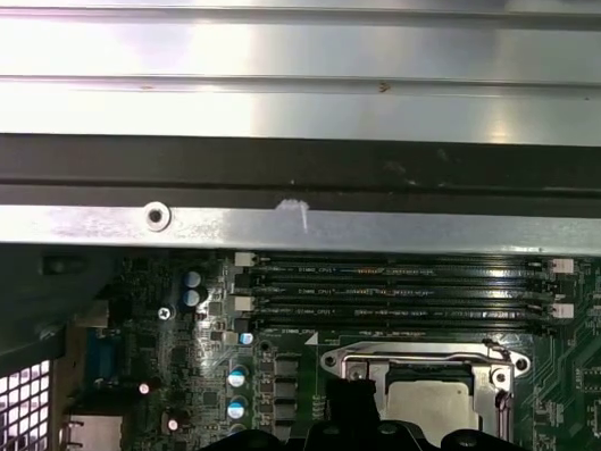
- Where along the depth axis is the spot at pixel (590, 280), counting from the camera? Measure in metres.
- Roughly 0.217 m
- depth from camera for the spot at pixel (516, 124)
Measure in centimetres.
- Roughly 24.8 cm
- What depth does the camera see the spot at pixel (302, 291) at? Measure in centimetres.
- Roughly 22.1 cm
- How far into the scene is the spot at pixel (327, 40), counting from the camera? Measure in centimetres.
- Roughly 25.3 cm
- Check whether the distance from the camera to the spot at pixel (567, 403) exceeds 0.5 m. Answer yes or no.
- No
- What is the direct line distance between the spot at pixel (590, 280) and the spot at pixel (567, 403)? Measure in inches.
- Roughly 2.4 in
